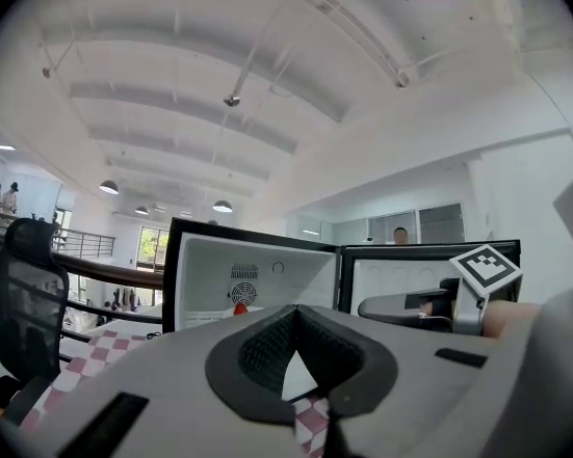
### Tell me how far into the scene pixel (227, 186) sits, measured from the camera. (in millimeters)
Around 4921 mm.

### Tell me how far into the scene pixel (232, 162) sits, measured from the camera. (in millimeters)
Around 3894 mm.

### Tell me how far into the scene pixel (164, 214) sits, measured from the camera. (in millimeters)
Around 4618 mm.

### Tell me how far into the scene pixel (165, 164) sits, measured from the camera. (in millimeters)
Around 3733 mm.

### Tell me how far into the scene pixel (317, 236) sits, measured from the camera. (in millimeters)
Around 4456 mm.

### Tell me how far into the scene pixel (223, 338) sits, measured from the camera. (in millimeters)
Around 64 mm.

